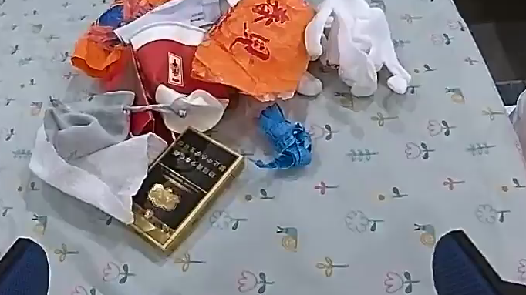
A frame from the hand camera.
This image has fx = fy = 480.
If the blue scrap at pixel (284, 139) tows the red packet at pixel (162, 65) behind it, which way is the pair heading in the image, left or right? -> Right
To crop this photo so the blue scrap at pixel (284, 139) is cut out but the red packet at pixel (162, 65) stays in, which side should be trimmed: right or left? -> Right
